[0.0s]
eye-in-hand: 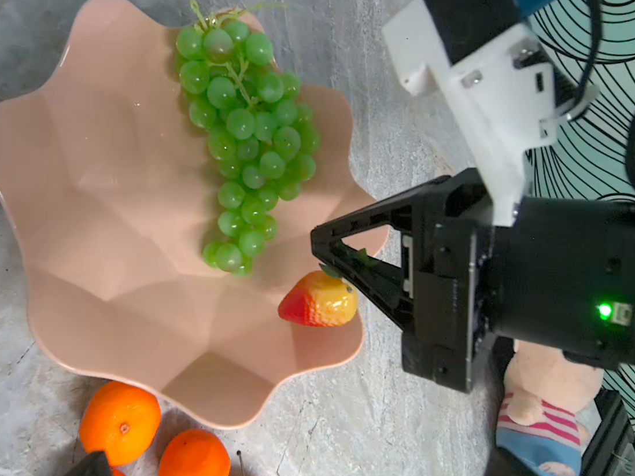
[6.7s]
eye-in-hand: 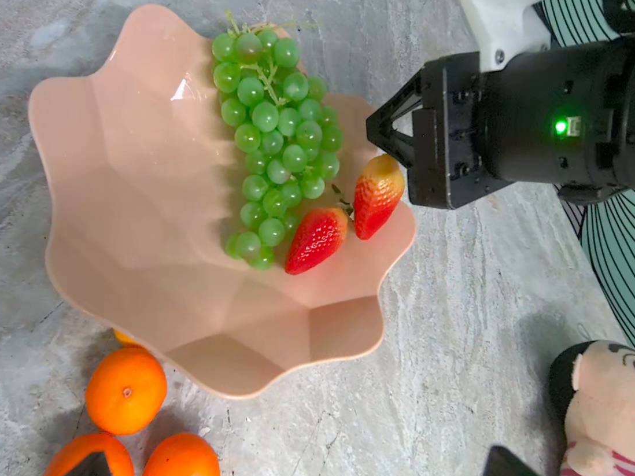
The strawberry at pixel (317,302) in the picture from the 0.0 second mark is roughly 39 millimetres across.
